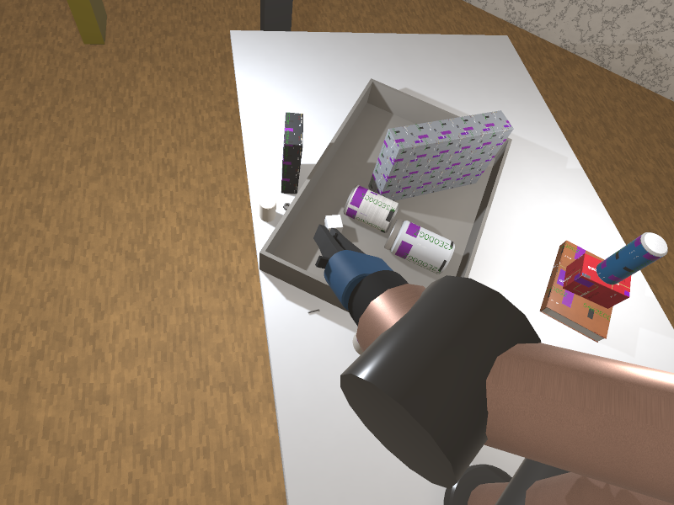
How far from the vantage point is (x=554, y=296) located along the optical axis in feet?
3.150

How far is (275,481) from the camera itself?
136.7 centimetres

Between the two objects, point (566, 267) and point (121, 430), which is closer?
point (566, 267)

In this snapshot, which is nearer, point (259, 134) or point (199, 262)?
point (259, 134)

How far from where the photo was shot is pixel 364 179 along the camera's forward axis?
3.509 ft

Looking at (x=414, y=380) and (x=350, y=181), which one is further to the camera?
(x=350, y=181)

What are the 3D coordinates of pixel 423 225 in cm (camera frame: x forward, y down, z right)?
(102.9, -6.3, 20.5)

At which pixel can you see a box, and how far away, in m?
(291, 152), 0.894 m

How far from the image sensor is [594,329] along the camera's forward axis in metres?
0.935

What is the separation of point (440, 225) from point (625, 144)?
2016 mm

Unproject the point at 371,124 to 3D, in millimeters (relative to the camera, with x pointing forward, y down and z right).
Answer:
(1166, -346, 94)

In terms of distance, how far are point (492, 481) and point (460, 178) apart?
662 mm

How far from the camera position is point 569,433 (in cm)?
27.6

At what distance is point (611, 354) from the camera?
3.094ft

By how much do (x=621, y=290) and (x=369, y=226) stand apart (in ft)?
1.804

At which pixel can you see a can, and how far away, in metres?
(371,209), 0.947 metres

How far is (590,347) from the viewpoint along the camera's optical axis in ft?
3.097

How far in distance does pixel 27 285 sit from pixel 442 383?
171.8 cm

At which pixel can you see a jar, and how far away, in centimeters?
(419,246), 91.2 centimeters

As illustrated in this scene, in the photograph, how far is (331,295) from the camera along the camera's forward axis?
865 millimetres
